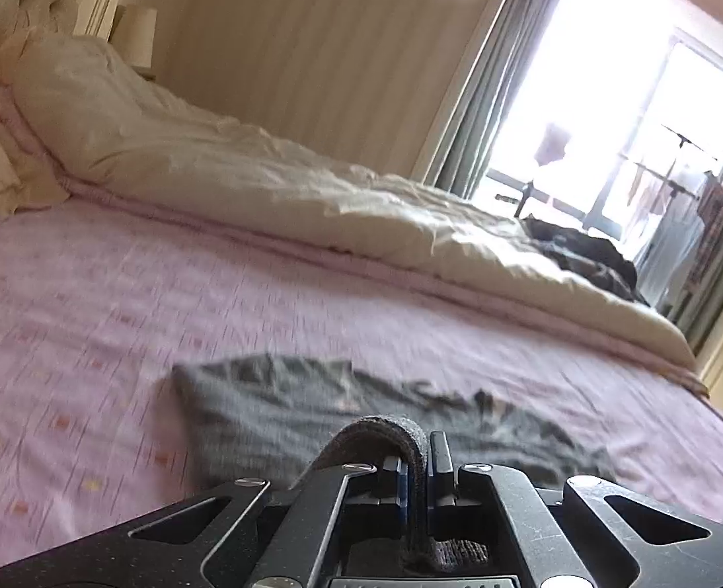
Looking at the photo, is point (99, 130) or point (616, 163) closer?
point (99, 130)

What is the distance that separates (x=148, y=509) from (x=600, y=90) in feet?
9.308

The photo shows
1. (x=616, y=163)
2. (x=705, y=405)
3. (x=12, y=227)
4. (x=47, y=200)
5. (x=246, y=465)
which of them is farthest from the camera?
(x=616, y=163)

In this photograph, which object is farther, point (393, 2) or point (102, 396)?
point (393, 2)

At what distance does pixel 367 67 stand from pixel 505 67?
0.777 m

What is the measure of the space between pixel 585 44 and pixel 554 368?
7.725 ft

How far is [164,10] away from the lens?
1.804m

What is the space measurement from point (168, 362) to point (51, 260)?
9.25 inches

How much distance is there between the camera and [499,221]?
145.7 cm

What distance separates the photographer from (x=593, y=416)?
1.994 ft

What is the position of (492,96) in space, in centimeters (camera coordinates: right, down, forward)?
(64.8, -103.6, 235.3)

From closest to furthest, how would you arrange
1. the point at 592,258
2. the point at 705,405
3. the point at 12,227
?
the point at 12,227 < the point at 705,405 < the point at 592,258

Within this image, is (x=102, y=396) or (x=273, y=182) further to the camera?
(x=273, y=182)

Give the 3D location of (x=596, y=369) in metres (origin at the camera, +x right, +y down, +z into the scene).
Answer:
(0.418, 0.131, 0.804)

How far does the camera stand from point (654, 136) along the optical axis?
2322mm

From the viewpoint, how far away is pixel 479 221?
1.349 m

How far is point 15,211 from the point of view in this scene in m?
0.575

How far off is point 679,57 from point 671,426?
2608 millimetres

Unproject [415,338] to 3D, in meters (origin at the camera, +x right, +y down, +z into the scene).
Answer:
(0.072, 0.059, 0.655)

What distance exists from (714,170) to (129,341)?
297.2cm

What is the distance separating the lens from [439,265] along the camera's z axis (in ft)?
2.824

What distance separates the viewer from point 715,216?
2.134 metres

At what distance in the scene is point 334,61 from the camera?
6.775 feet
